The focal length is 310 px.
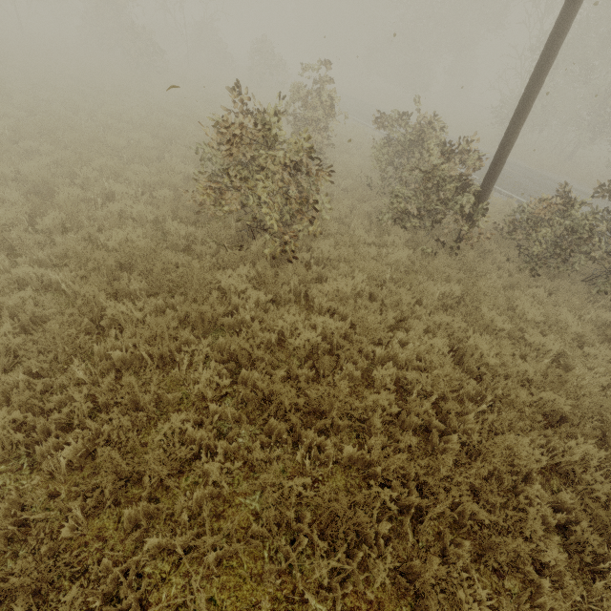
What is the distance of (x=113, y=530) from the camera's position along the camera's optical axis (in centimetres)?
295

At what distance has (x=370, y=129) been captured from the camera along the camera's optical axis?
19.1 m

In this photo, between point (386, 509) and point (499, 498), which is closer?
point (386, 509)

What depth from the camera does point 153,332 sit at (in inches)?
161

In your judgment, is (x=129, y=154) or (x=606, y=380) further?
(x=129, y=154)

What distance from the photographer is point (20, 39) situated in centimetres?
1933

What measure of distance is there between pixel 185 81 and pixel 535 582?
25.8 m

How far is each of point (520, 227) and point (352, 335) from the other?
254 inches

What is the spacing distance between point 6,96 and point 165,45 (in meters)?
28.8

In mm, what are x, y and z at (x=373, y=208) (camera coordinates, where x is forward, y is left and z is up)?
(9680, -2163, 3070)

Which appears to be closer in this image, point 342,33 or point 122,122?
point 122,122

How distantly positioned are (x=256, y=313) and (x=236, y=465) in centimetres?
241

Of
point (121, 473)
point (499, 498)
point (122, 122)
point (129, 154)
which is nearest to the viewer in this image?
point (121, 473)

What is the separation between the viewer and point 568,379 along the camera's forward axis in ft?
15.6

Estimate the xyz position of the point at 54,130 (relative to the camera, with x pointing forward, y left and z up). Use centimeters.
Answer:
(925, 759, 530)

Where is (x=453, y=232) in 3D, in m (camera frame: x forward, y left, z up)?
(8.89, -4.32, 2.13)

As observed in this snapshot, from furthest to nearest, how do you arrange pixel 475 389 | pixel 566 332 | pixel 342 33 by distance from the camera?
pixel 342 33
pixel 566 332
pixel 475 389

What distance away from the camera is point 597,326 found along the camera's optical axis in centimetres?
665

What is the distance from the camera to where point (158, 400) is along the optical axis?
396 cm

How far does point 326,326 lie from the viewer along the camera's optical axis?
5.03 metres

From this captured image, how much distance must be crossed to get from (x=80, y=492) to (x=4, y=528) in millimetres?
562

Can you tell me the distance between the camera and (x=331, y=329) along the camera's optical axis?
5289 millimetres
